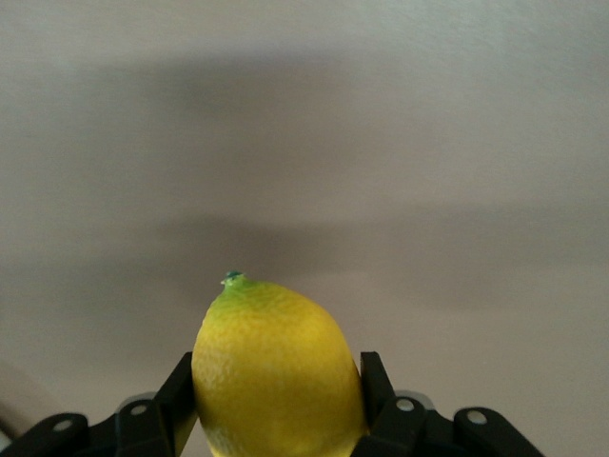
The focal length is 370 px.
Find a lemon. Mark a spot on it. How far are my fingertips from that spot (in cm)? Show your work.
Where the fingertips would meet: at (282, 364), depth ~ 16.4 cm
Lemon: at (276, 378), depth ~ 11.2 cm
Forward = object depth - fingertip depth = 11.2 - 16.4 = -5.2 cm
Right of the fingertips ~ 0.2 cm
Down from the fingertips ~ -1.5 cm
Straight-line distance = sqrt(forward**2 + right**2 + down**2) = sqrt((-5.2)**2 + 0.2**2 + (-1.5)**2) = 5.4 cm
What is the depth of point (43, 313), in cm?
31.1
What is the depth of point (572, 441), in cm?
33.7
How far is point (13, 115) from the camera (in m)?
0.233
